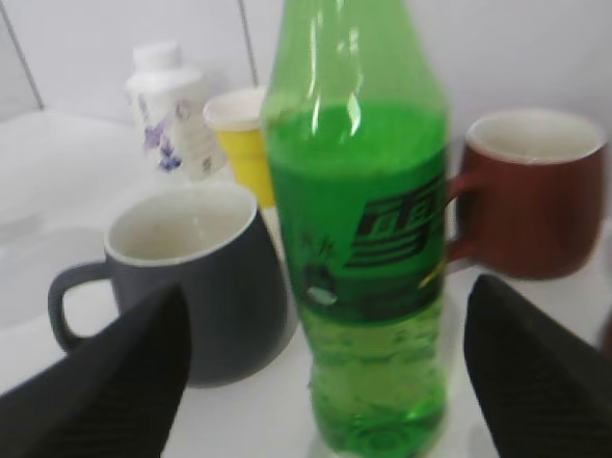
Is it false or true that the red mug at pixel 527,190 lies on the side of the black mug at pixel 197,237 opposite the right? false
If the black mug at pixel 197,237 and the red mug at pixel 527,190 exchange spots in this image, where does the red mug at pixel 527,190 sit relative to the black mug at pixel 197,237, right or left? left
